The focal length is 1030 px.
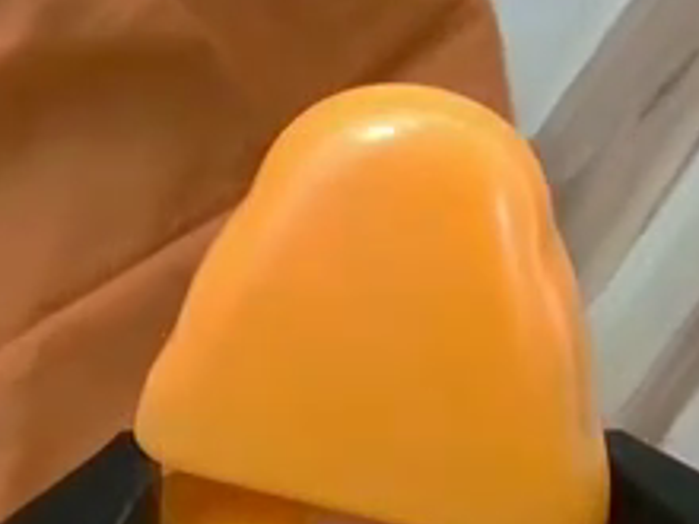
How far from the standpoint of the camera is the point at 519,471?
0.089 meters

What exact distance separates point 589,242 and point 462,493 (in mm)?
222

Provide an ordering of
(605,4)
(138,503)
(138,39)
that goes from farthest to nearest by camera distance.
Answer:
(605,4) > (138,39) > (138,503)

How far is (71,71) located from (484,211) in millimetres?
182

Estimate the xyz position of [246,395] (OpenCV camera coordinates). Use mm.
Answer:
(-9, 12, 92)

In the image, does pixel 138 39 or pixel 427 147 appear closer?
pixel 427 147

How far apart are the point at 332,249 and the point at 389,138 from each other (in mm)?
11

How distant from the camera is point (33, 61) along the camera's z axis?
0.803 ft

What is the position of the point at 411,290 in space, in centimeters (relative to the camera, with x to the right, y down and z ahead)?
(0.5, 0.3, 8.9)

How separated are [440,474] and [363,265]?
2.0 cm

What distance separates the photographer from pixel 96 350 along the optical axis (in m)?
0.260

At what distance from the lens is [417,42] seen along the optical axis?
254 millimetres

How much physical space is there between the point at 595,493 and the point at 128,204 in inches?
7.53

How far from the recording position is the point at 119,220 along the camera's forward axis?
0.862 ft

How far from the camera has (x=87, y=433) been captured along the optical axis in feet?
0.831

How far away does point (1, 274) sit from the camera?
259 millimetres

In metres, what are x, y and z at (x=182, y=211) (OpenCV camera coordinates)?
(-0.043, -0.013, 0.266)

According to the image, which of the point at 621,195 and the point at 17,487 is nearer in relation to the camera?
the point at 17,487

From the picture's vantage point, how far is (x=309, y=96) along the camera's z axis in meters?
0.262

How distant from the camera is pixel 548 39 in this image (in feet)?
0.970

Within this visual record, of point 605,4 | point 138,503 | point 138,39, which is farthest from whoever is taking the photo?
point 605,4

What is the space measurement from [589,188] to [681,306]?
4.7 cm

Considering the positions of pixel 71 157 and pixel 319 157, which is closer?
pixel 319 157
